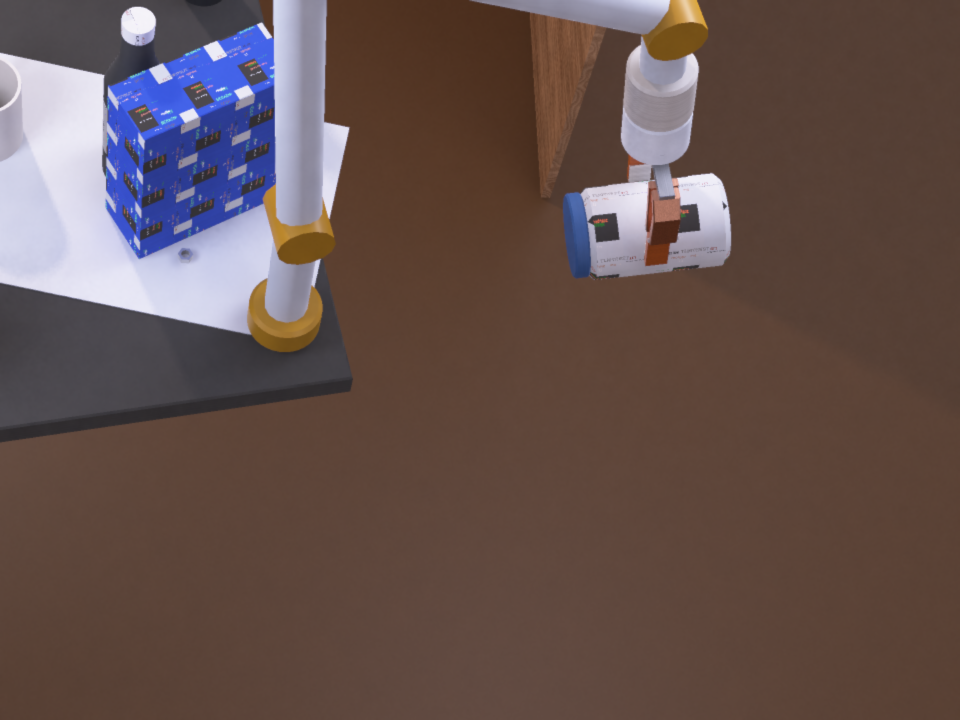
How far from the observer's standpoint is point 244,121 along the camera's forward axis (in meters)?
2.043

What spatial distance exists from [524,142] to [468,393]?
17.88 inches

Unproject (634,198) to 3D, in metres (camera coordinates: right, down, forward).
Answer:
(0.147, -0.153, 2.123)

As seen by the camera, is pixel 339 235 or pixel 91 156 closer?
pixel 91 156

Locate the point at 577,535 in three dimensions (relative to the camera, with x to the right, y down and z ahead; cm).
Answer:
(13.6, 24.5, 311.8)

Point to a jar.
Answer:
(622, 233)

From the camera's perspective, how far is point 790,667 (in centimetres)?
307.0

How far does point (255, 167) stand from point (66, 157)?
0.201 m

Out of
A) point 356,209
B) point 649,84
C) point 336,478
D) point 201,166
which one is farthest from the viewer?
point 356,209

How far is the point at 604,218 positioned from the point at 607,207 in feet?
0.039

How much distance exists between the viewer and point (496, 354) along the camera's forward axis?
3241mm

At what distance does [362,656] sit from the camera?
2981 mm

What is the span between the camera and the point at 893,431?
328.2 centimetres

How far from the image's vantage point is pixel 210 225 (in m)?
2.168

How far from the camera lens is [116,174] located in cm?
208.5

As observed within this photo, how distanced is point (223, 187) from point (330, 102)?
1.312m

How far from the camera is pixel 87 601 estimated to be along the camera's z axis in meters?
2.958

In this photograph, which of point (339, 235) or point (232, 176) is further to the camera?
point (339, 235)
